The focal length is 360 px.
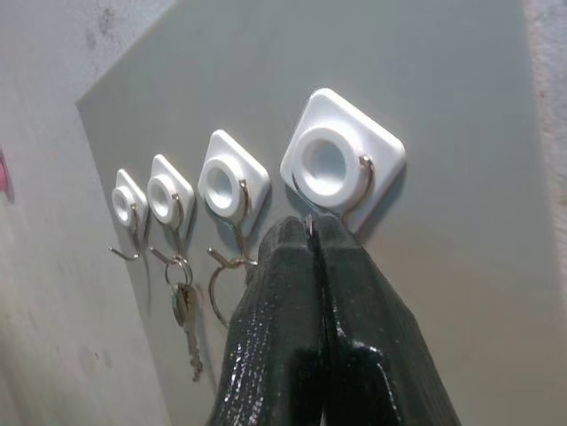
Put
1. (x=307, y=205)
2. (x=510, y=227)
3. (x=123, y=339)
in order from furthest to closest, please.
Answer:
(x=123, y=339), (x=307, y=205), (x=510, y=227)

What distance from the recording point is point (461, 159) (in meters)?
0.097

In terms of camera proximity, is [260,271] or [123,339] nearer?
[260,271]

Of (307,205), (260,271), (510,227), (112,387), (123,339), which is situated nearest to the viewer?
(260,271)

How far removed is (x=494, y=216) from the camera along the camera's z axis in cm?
9.5

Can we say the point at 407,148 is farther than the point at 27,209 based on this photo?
No

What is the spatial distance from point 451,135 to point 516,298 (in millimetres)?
48

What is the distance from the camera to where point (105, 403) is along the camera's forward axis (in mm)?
459

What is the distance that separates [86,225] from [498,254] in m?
0.345

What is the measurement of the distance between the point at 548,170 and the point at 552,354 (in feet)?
0.160

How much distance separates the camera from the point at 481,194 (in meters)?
0.096

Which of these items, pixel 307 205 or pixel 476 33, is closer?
pixel 476 33

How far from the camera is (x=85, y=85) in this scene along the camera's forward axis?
25.8 cm

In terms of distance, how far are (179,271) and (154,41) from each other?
13.3 cm

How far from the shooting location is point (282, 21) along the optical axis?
12.6cm

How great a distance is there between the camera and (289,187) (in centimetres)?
14.4

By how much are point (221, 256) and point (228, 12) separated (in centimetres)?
11.5

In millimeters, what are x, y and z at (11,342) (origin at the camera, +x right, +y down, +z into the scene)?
(-610, 300, 801)

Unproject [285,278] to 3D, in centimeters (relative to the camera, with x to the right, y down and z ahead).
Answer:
(0.0, 1.3, 6.6)

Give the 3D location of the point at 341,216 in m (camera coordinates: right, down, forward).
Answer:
(0.021, 0.003, 0.128)

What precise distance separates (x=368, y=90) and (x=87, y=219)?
1.007 feet

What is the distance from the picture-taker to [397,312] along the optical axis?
0.208 ft

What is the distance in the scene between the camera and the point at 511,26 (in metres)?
0.083
